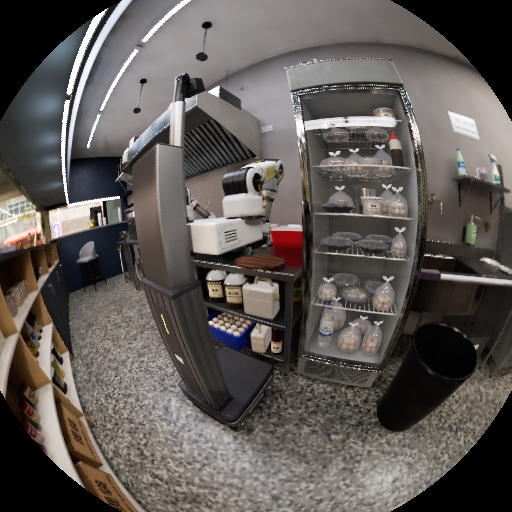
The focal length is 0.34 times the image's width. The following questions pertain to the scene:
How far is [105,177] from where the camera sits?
8.751 feet

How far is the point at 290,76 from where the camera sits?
501mm

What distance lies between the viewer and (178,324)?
43.7cm

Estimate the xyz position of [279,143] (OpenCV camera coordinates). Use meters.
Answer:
(0.209, -1.001, 1.319)

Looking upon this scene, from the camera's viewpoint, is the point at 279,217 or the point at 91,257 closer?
the point at 279,217

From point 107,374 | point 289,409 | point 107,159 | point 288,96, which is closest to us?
point 289,409

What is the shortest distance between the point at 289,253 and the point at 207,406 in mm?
1020

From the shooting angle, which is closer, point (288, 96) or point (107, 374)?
point (107, 374)

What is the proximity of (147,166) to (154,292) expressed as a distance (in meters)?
0.371

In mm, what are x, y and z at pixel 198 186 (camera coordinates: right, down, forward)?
(-703, -850, 1937)

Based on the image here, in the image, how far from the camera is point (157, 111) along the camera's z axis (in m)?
1.731

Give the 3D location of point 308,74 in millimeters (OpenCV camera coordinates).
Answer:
(242, -835, 460)

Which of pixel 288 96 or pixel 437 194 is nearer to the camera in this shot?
pixel 437 194

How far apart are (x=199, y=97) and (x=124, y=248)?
262.3 cm

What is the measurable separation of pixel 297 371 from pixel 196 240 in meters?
1.104

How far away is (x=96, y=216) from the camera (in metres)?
4.628

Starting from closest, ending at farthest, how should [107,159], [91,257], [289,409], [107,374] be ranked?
[289,409], [107,374], [91,257], [107,159]

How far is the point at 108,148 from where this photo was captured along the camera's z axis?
2230mm

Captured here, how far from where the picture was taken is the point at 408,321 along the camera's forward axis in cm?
108.0

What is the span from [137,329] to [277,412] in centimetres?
163.4

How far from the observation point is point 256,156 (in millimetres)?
1445

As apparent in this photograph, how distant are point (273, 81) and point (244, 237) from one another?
71.17 inches

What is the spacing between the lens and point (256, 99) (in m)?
1.263
